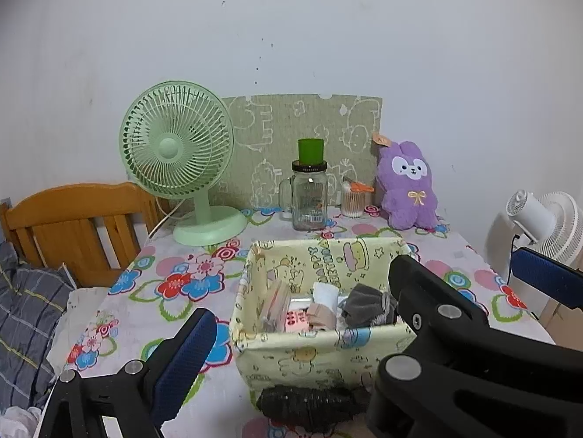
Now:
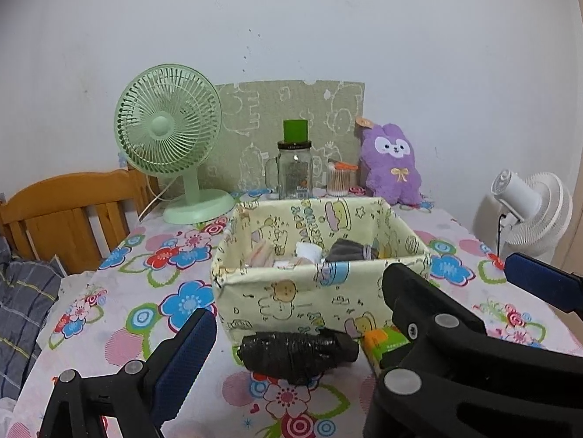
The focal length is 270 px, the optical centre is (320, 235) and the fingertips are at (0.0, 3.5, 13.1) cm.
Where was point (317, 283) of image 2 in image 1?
[338, 347]
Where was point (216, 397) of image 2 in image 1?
out of view
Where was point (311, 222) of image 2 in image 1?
[328, 263]
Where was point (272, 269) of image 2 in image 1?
[294, 336]
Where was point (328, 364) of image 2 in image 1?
[344, 417]
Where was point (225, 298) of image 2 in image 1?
[244, 357]
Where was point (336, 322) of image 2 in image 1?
[353, 376]
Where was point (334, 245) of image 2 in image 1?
[352, 292]
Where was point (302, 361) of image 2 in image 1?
[320, 416]
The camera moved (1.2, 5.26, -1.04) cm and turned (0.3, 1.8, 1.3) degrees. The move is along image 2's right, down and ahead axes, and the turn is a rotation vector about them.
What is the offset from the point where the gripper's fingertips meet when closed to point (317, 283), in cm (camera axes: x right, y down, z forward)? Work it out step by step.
Match in image 1: (338, 347)
Lens distortion: too large to triangulate
Depth by eye ~ 21.6 cm
Right of the camera = (x - centre x) * depth / focal length = (317 - 320) * 21.6 / 270 = -0.2 cm
Down from the camera = (y - centre y) * depth / focal length = (283 - 235) * 21.6 / 270 = 3.8 cm
Offset = (right, down, depth) - fingertips = (-0.2, 3.8, 21.6) - (0.0, 3.5, 13.1) = (-0.2, 0.3, 8.5) cm
Would closing now pinch that exact spot? no
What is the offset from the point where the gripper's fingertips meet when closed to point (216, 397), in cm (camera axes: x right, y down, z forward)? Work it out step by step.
Match in image 1: out of view, so can't triangulate
Depth by eye ~ 19.7 cm
Right of the camera ~ -9.2 cm
Down from the camera ~ 14.4 cm
Offset = (right, down, depth) - fingertips = (-9.2, 14.4, 19.7) - (0.0, 3.5, 13.1) = (-9.2, 10.9, 6.6) cm
Would closing now pinch that exact spot? no
